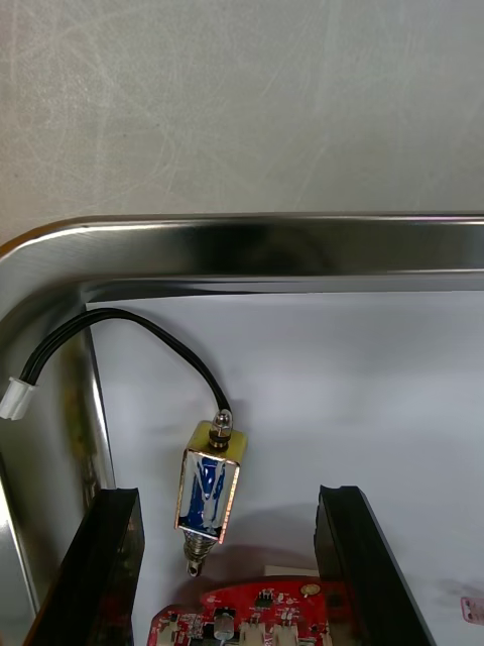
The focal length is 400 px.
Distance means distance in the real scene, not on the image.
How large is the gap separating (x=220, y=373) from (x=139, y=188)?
2.14 inches

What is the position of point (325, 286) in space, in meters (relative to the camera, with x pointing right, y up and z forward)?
(0.024, 0.007, 0.105)

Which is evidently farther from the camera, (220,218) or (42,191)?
(42,191)

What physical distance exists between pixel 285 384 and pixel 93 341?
0.182 ft

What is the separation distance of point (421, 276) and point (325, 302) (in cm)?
3.4

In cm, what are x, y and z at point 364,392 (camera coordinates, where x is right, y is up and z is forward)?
(4.0, -2.4, 11.8)

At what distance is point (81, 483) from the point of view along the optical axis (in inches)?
4.48

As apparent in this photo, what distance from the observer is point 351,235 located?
7.3 cm

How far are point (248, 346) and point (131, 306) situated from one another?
34 mm

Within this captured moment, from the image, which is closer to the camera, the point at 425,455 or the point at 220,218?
the point at 220,218

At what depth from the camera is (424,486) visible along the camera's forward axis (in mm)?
131

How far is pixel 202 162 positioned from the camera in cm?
9.8

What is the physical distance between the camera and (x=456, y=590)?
147 millimetres

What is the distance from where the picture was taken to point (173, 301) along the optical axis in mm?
106

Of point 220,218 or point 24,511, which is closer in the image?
point 220,218

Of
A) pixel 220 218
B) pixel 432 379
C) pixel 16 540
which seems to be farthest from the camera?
pixel 432 379

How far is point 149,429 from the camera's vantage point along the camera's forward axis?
118 mm

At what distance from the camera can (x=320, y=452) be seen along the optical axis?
124 millimetres

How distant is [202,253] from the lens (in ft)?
0.242

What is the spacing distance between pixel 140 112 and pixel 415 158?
0.070m

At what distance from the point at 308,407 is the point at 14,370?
3.11 inches

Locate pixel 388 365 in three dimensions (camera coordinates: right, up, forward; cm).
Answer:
(4.6, -1.5, 11.6)

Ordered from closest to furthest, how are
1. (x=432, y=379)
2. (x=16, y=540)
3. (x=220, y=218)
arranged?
(x=220, y=218) → (x=16, y=540) → (x=432, y=379)
